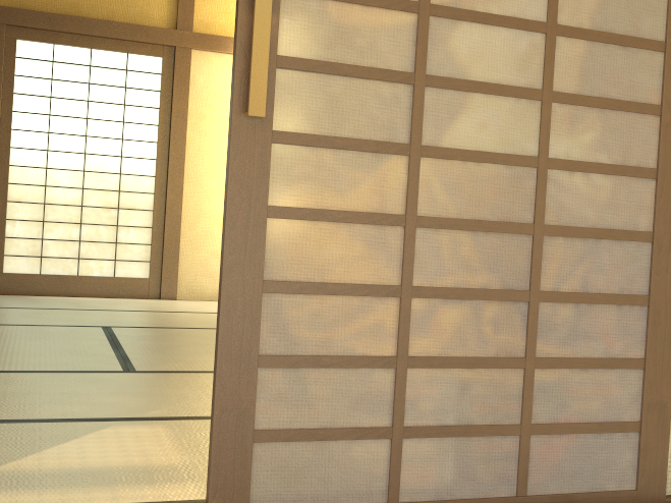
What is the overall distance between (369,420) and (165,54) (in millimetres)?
6293

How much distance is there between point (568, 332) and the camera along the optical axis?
2.45 m

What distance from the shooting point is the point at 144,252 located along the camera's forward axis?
8.04 m

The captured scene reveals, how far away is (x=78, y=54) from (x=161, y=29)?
73 centimetres

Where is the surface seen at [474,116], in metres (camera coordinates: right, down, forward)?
(0.36, -0.35, 2.34)

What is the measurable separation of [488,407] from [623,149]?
2.67 ft

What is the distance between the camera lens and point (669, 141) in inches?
98.9

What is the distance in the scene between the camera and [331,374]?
2.25 m

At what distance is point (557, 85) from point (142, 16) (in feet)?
20.3

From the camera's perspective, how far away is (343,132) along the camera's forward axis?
2.23 metres

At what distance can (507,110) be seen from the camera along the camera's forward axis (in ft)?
7.75

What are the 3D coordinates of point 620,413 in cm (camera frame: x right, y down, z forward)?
(81, 46, 252)

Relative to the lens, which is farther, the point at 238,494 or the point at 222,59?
the point at 222,59

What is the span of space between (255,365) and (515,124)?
926 mm

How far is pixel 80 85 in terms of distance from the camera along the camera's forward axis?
7.81 meters

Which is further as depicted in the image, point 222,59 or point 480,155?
point 222,59

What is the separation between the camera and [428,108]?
7.53ft

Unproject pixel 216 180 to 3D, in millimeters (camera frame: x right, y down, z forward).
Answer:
(-1067, -637, 8187)

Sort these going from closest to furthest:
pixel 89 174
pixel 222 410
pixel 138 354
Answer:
pixel 222 410
pixel 138 354
pixel 89 174

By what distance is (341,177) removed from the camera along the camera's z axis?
2.23 meters

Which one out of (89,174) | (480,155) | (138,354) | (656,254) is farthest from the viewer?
(89,174)

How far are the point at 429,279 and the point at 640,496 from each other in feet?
3.00

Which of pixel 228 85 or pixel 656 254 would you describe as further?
pixel 228 85
